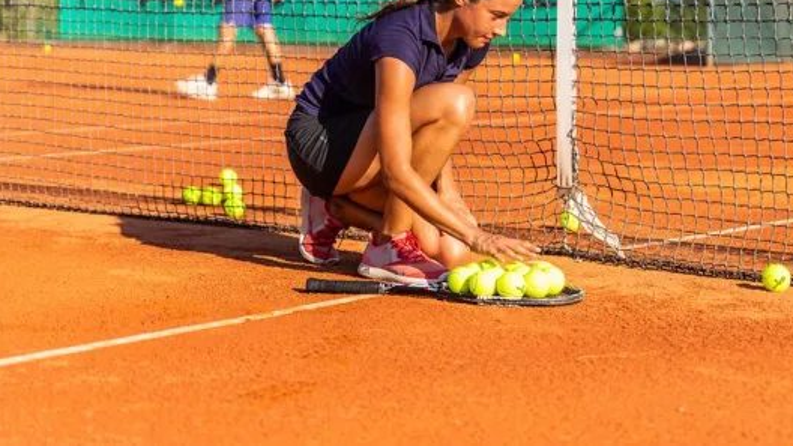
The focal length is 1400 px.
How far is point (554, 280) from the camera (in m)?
5.238
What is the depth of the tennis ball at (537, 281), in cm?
518.0
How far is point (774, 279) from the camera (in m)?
5.486
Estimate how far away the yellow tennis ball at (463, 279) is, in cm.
527.0
